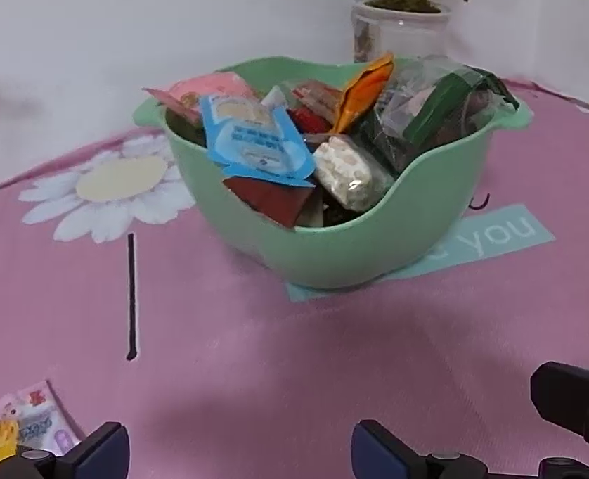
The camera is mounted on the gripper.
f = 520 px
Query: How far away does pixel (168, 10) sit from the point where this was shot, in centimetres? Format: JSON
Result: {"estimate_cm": 45.0}
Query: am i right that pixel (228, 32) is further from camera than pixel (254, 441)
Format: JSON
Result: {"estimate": true}
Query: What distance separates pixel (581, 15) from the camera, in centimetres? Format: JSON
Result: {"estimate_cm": 55.7}
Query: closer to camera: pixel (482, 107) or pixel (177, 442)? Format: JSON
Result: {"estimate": "pixel (177, 442)"}
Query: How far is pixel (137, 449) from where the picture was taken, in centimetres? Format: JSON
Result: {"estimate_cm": 21.6}
